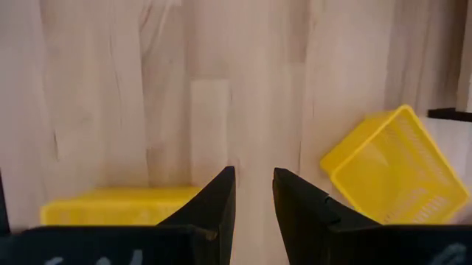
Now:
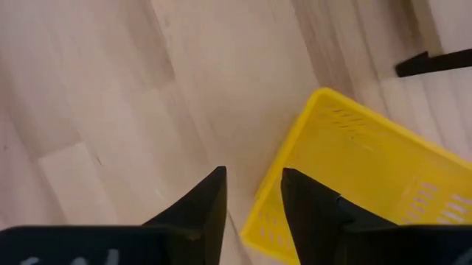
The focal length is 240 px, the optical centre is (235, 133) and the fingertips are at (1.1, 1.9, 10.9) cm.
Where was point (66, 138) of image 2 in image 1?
[215, 71]
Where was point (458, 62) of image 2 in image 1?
out of view
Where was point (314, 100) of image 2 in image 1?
[398, 111]
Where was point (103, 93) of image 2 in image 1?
[255, 51]
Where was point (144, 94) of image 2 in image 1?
[280, 65]
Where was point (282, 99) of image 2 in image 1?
[360, 101]
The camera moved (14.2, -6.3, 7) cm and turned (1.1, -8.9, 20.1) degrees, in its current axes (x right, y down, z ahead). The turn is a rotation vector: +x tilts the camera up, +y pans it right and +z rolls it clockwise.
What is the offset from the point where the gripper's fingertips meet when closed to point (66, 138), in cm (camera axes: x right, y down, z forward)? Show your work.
Same point in image 1: (215, 71)
Lens distortion: small
With the camera's turn undone = (215, 71) rotated by (-1.1, 8.9, -20.1) degrees = (233, 80)
Disparity in x = 233 − 66 = 167 px
Pixels from centre = 233 − 235 = -2 px
Depth = (focal length × move right − pixels from centre × move ahead) / disparity = (240 × 14.2 − (-2) × 7) / 167 = (3408 − (-14)) / 167 = 3422 / 167 = 20.5 cm
Right of the camera ≈ -14.6 cm
Down from the camera ≈ 0.5 cm
Offset = (right, down, depth) − fingertips = (-14.6, 0.5, 20.5) − (1.1, 1.9, 10.9) = (-15.7, -1.4, 9.6) cm
Is that point where the fingertips would close? no
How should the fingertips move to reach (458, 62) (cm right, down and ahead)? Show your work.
Same point in image 1: out of view, so can't triangulate
Estimated depth ≈ 16.6 cm
Right of the camera ≈ 15.6 cm
Down from the camera ≈ -5.0 cm
Offset = (right, down, depth) − fingertips = (15.6, -5.0, 16.6) − (1.1, 1.9, 10.9) = (14.5, -6.9, 5.7) cm
Is that point where the fingertips would close? no
